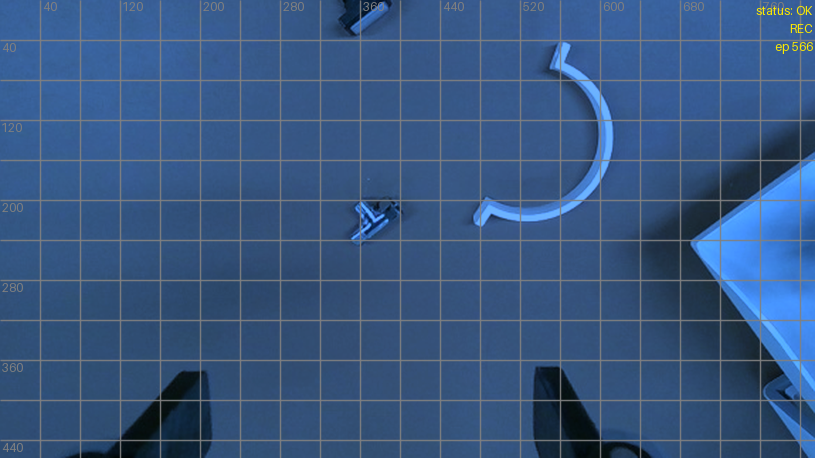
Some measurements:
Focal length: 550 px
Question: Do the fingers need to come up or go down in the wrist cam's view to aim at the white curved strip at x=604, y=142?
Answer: up

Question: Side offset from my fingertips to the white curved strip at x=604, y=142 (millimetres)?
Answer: right by 199 mm

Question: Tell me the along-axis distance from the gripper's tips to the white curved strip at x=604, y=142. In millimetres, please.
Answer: 377 mm

